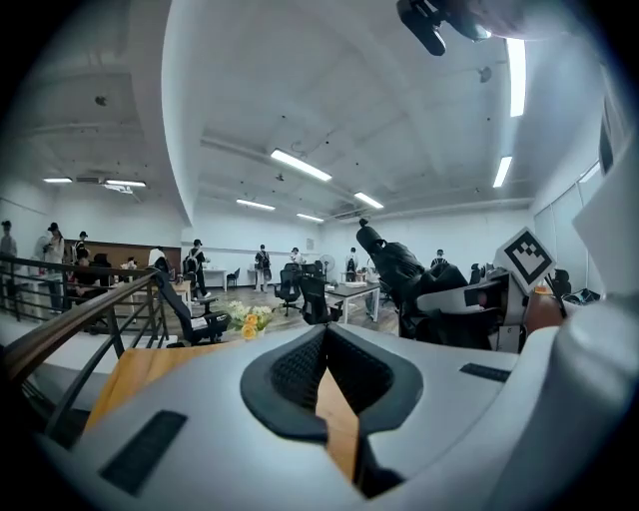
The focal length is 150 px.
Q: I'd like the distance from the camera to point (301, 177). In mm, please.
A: 3725 mm
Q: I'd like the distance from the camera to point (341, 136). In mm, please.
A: 2512 mm
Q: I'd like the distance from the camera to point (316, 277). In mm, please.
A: 1930 mm
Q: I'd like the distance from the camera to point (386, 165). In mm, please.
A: 3321 mm
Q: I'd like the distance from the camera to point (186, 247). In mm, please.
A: 3979 mm
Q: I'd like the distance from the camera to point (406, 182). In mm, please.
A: 3971 mm
